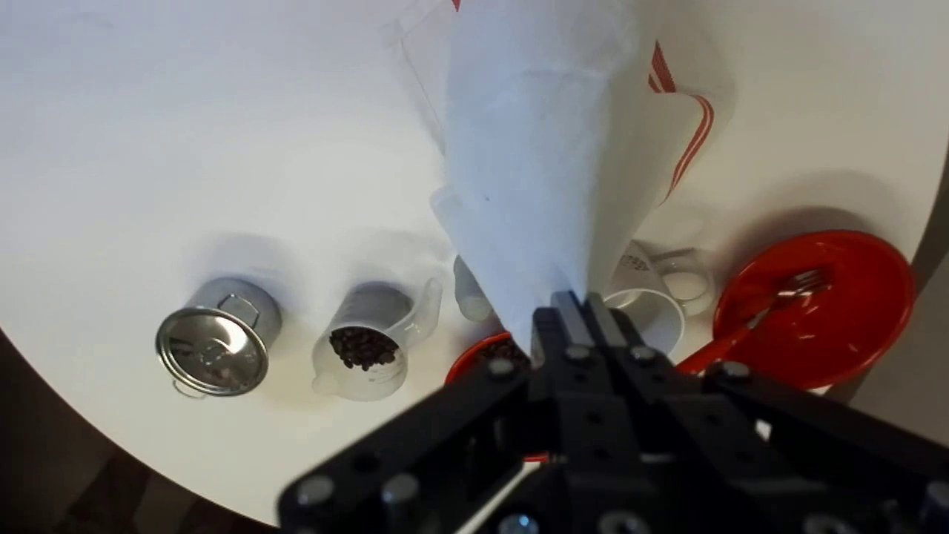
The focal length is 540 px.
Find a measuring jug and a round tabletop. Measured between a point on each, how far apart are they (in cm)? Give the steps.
Measuring jug: at (374, 308), depth ≈ 48.7 cm
Round tabletop: at (149, 185), depth ≈ 48.2 cm
Difference in the image plane ≈ 22.6 cm
Depth difference = 48.7 − 48.2 = 0.5 cm
Distance = √(difference in the image plane² + depth difference²) = √(22.6² + 0.5²) = 22.6 cm
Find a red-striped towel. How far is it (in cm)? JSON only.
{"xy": [533, 156], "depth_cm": 17.2}
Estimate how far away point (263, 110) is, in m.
0.450
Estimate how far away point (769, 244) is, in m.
0.509
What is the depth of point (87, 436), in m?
1.467
